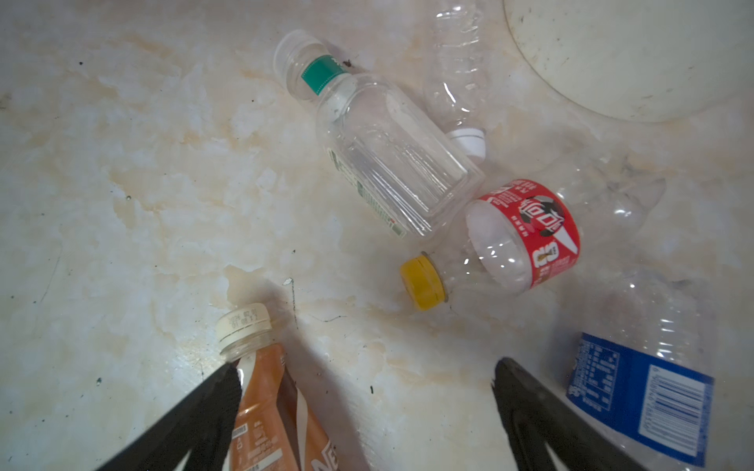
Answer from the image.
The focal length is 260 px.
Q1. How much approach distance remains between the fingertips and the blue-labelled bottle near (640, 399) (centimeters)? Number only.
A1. 2.1

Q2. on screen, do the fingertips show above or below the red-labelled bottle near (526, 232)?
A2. below

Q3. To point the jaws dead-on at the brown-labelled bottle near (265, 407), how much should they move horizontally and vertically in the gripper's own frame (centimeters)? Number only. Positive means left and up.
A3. [5.4, -6.3]

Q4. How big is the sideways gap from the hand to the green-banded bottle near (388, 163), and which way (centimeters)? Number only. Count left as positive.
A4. -1.5

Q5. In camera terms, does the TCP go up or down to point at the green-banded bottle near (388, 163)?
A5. up

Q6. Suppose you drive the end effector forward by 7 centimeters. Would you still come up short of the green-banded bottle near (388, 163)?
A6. yes

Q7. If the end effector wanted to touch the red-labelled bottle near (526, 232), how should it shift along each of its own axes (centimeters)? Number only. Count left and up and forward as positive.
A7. [-8.9, 1.9, 6.3]

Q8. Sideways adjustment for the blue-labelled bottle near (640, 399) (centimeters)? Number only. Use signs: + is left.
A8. -14.4

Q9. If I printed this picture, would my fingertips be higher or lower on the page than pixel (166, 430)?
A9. higher

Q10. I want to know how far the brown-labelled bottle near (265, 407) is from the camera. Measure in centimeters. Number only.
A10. 14.5

